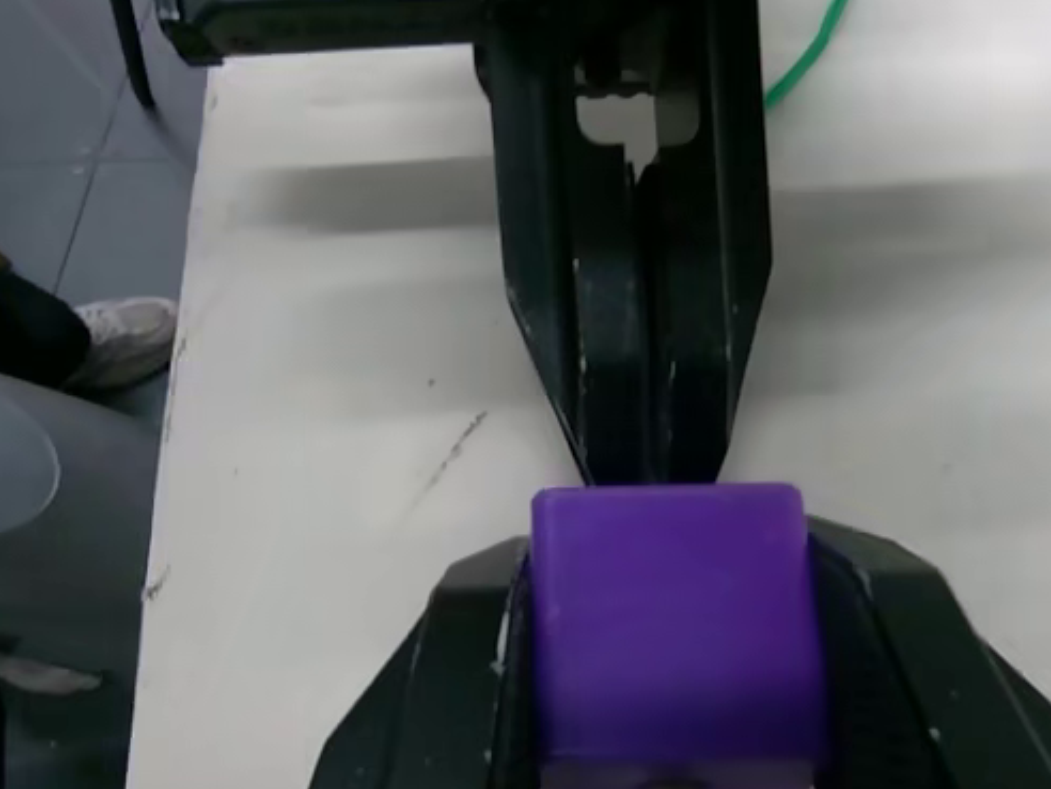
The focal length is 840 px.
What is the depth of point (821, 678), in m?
0.077
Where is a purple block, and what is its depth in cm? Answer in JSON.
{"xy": [671, 593], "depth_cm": 8.1}
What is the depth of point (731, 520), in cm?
8.4
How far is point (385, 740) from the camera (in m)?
0.063
